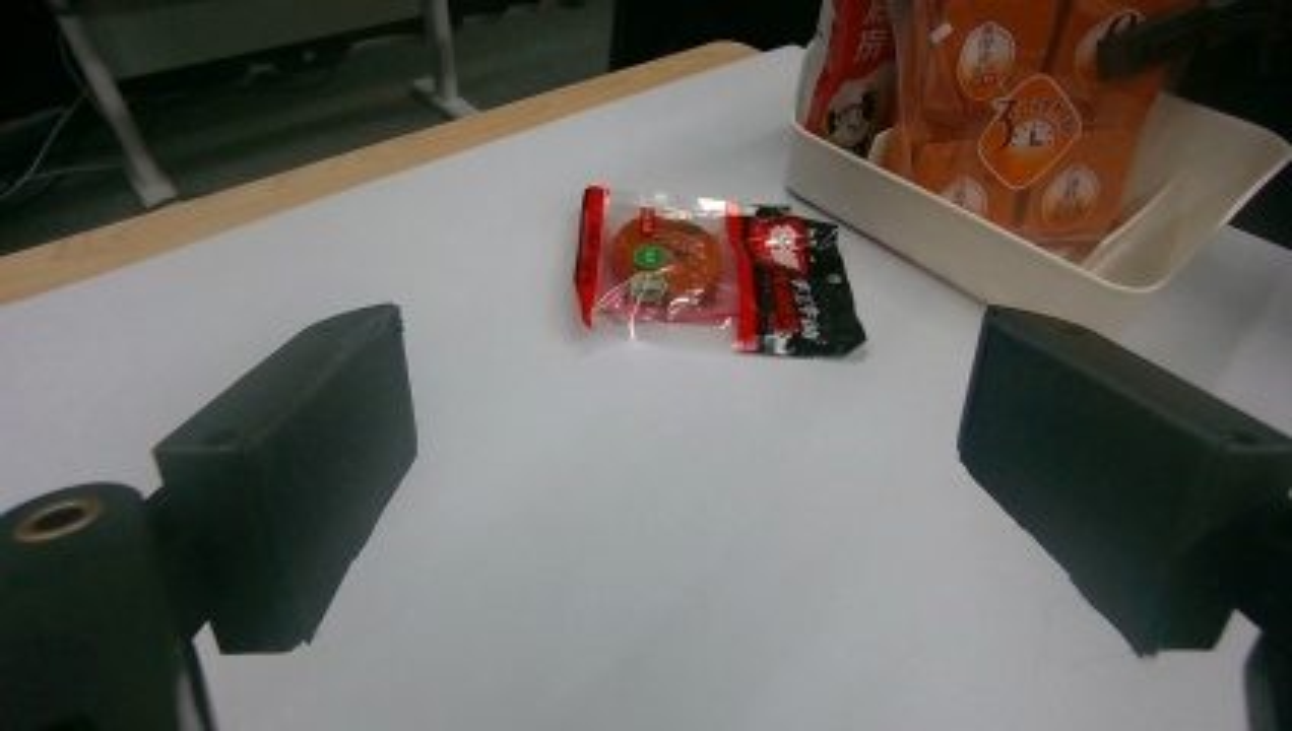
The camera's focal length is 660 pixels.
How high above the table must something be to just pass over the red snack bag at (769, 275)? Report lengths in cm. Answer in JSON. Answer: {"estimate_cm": 2}
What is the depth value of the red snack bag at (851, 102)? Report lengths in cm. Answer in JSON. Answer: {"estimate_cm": 39}
